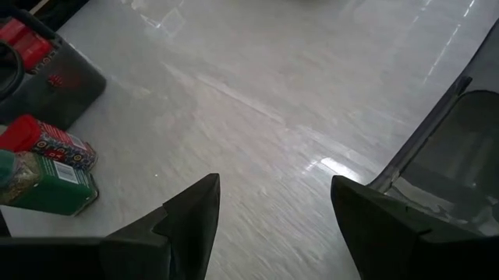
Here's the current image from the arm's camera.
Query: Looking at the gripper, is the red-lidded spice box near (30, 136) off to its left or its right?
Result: left
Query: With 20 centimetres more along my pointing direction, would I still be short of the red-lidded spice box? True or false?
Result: false
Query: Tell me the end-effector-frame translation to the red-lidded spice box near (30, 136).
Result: left: 25.0 centimetres, down: 3.4 centimetres and forward: 15.6 centimetres
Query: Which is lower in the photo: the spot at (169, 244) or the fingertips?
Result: the spot at (169, 244)
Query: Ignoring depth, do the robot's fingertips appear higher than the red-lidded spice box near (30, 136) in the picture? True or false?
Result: false
